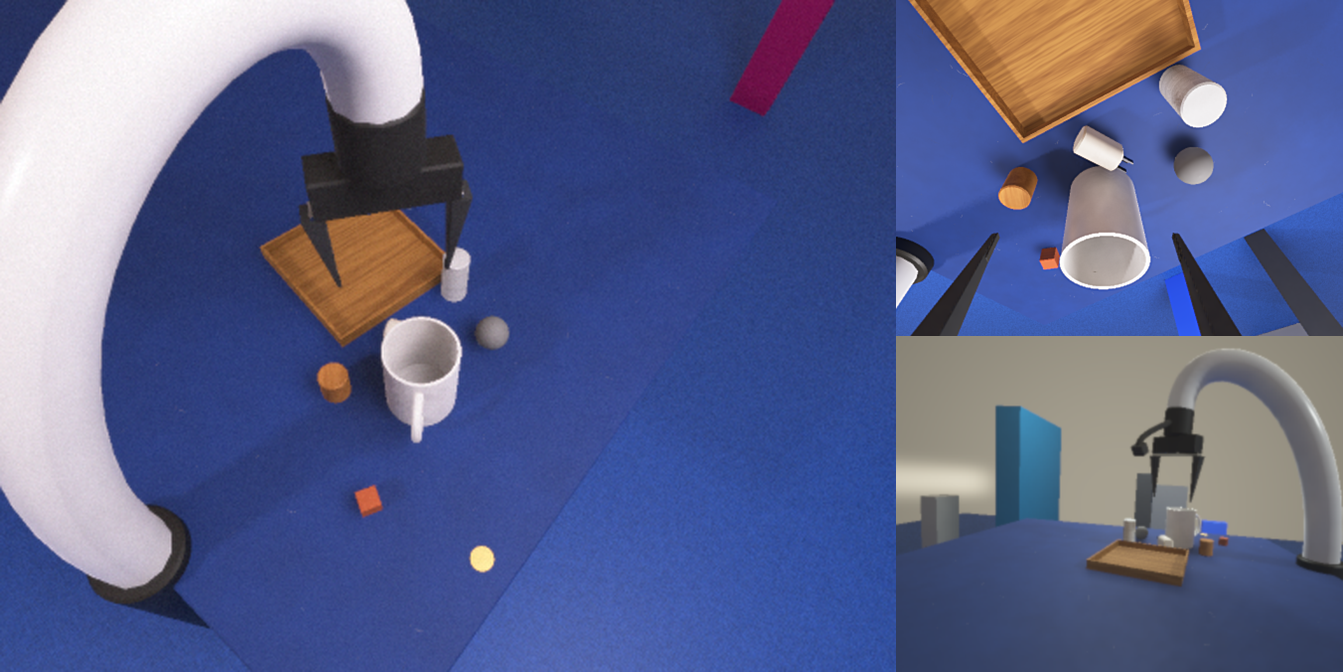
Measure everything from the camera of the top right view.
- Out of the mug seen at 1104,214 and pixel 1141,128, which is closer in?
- The mug seen at 1104,214.
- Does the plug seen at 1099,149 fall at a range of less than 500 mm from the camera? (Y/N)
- Y
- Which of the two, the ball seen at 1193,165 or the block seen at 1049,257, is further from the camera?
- That's the block.
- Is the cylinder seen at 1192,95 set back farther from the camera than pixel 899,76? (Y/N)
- N
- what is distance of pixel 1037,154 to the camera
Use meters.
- Somewhere near 0.254 m.
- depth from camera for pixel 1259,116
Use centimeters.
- It's 25.4 cm away.
